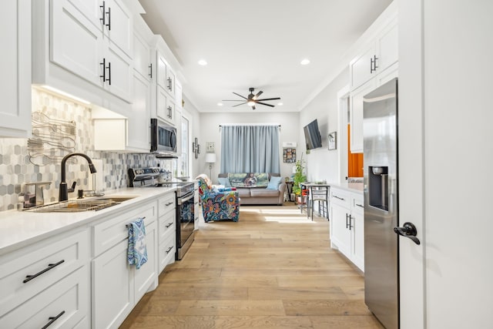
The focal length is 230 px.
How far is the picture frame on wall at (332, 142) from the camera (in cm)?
474.6
